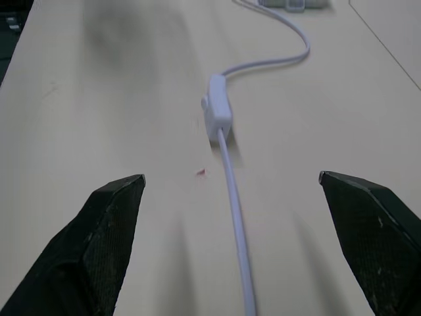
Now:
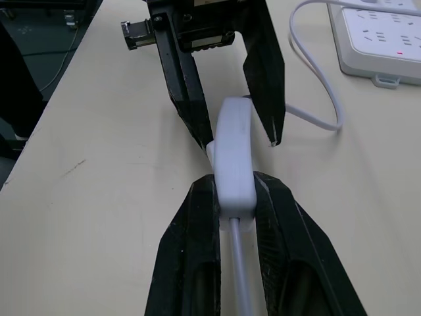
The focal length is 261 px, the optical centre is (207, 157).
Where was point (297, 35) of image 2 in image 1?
out of view
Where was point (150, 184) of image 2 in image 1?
[114, 95]
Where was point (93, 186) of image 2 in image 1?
[69, 102]
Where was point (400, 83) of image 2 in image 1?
[305, 7]
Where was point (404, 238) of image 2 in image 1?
[310, 103]
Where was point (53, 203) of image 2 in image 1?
[38, 117]
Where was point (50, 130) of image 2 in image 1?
[23, 71]
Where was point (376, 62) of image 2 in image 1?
out of view
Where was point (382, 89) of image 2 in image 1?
[293, 13]
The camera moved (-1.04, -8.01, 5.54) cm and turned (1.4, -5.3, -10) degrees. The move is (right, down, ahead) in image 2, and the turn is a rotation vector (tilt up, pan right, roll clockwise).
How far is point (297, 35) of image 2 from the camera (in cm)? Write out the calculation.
In image 1: out of view, so can't triangulate
Estimated depth: about 29.8 cm
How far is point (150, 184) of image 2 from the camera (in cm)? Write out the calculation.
In image 1: (114, 95)
Lens distortion: small
With the camera's turn undone = (114, 95) rotated by (-1.4, 5.3, 10) degrees = (152, 91)
Parallax in y = 91 - 184 = -93 px
Pixels from centre = 91 - 157 = -66 px
Depth = (focal length * move down - pixels from centre * move ahead) / parallax = (261 * (-8.01) - (-66) * 5.54) / (-93) = (-2090.61 - (-365.64)) / (-93) = -1724.97 / (-93) = 18.5 cm
